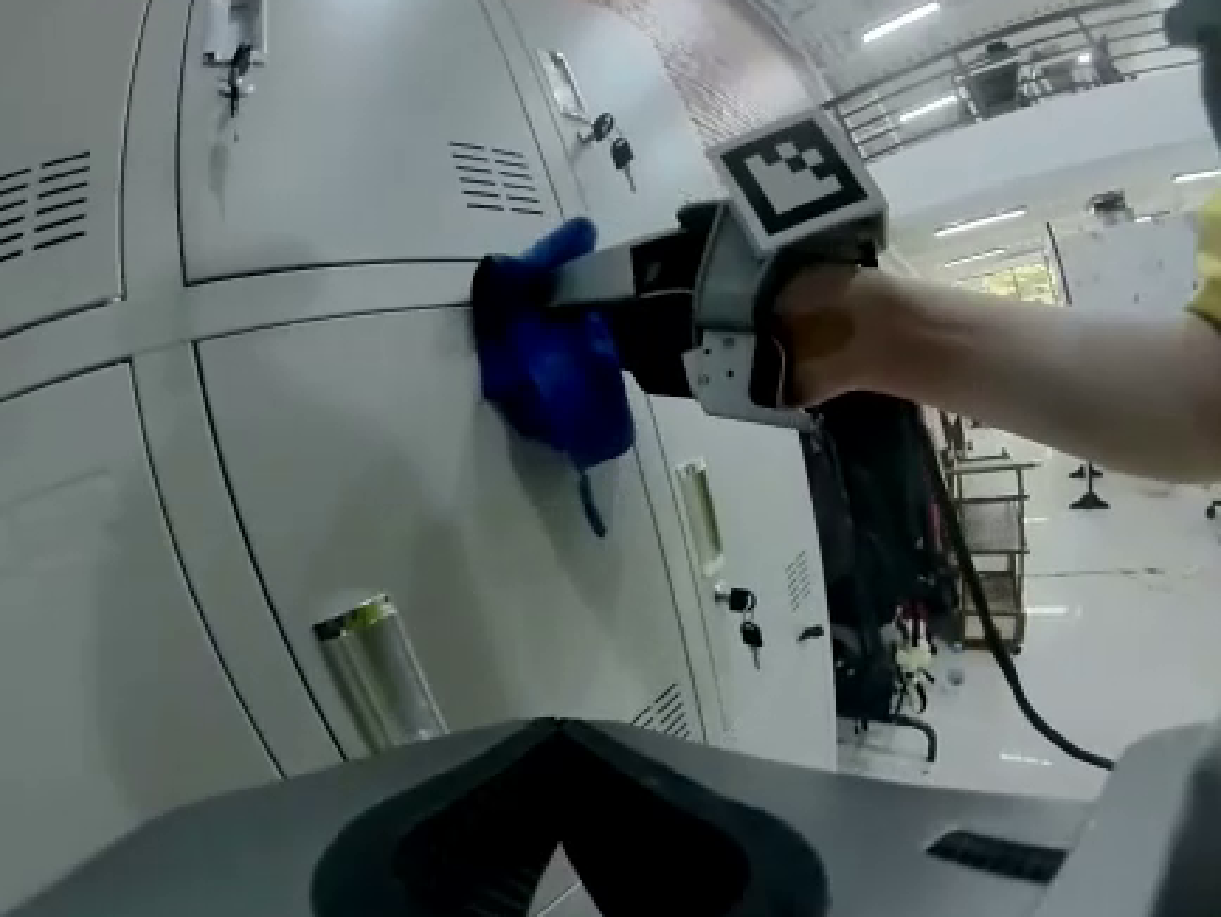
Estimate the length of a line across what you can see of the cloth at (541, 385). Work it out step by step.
True size: about 8.6 cm
Opposite edges: (486, 397), (621, 370)
Size in pixels = sqrt((621 - 486)^2 + (397 - 370)^2) = 138 px
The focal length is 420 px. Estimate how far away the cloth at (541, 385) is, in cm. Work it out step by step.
Distance = focal length * true size / size in pixels = 420 * 8.6 / 138 = 26.2 cm
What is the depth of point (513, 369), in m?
0.25
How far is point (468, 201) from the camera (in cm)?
24.8
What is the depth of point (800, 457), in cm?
51.4
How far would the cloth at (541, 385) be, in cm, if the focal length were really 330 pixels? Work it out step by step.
Distance = focal length * true size / size in pixels = 330 * 8.6 / 138 = 20.6 cm
